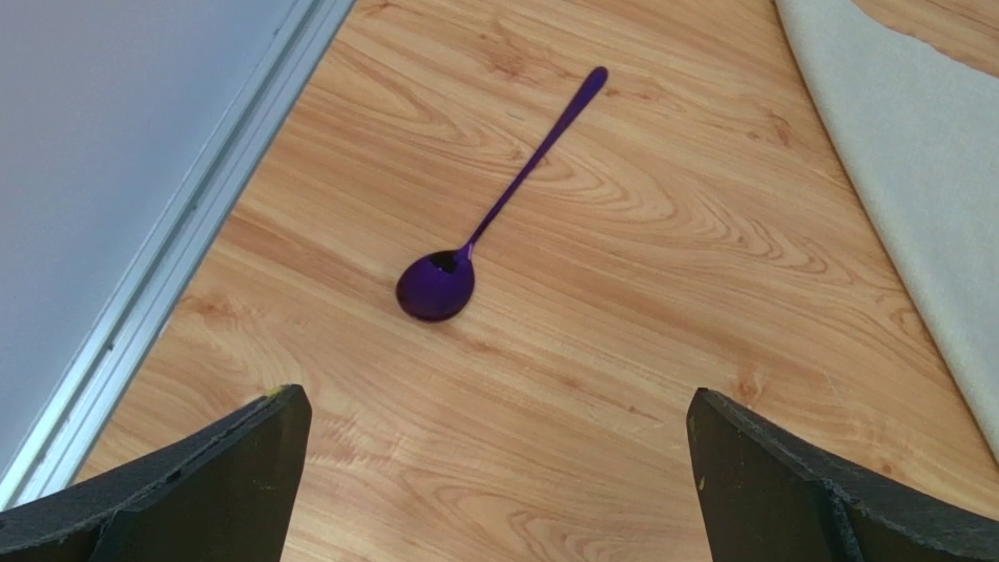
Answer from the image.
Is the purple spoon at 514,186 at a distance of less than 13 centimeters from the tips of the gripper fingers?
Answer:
no
